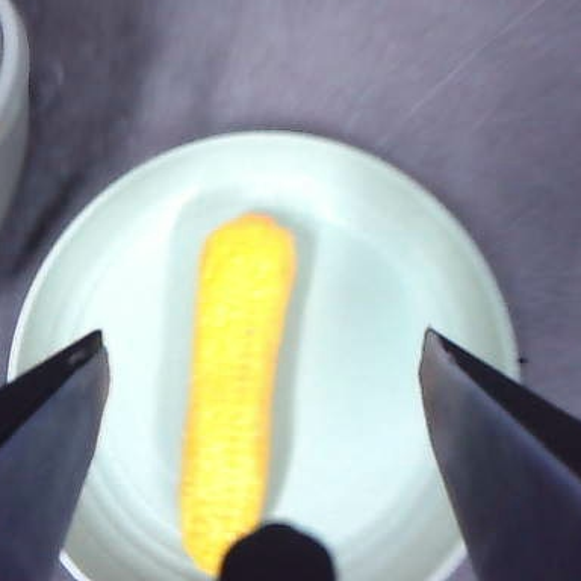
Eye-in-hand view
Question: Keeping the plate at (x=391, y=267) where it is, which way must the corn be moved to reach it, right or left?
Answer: Right

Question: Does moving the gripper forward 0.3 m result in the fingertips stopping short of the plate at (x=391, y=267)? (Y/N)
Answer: N

